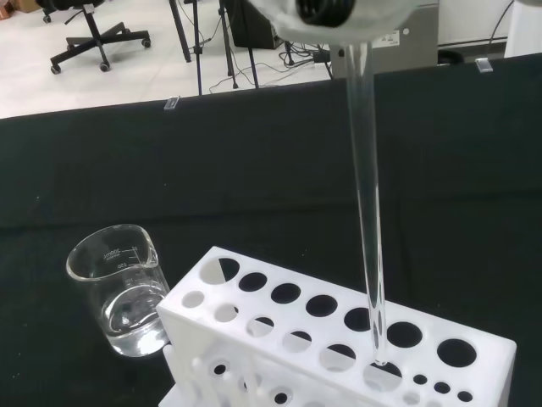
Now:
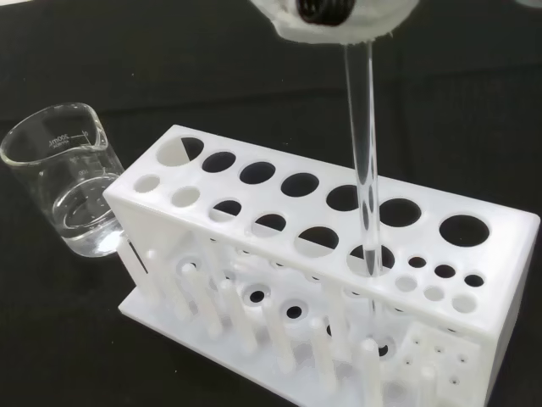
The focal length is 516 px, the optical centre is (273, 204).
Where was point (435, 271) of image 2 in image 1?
[434, 388]
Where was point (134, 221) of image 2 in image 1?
[180, 331]
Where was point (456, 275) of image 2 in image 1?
[450, 392]
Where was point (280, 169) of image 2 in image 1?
[305, 290]
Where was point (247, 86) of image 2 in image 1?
[267, 200]
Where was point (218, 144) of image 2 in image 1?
[251, 265]
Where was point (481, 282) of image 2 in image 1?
[470, 398]
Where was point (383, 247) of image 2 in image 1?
[391, 364]
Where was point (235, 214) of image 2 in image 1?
[269, 330]
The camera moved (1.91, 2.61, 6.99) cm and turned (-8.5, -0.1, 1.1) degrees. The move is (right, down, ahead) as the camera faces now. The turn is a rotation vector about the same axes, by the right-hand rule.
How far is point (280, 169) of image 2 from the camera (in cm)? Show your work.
In image 1: (305, 290)
Lens distortion: small
Corrected for the turn = (305, 290) rotated by (8.5, 0.1, -1.1) degrees = (306, 212)
Parallax in y = 212 - 169 = 43 px
Pixels from centre = 212 - 204 = 8 px
Depth = (focal length × move down - pixels from centre × move ahead) / parallax = (516 × 2.61 - 8 × 6.99) / 43 = (1346.76 - 55.92) / 43 = 1290.84 / 43 = 30.0 cm
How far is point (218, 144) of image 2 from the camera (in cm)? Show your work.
In image 1: (251, 265)
Lens distortion: small
Corrected for the turn = (251, 265) rotated by (8.5, 0.1, -1.1) degrees = (252, 189)
Parallax in y = 189 - 144 = 45 px
Pixels from centre = 189 - 204 = -15 px
Depth = (focal length × move down - pixels from centre × move ahead) / parallax = (516 × 2.61 - (-15) × 6.99) / 45 = (1346.76 - (-104.85)) / 45 = 1451.61 / 45 = 32.3 cm
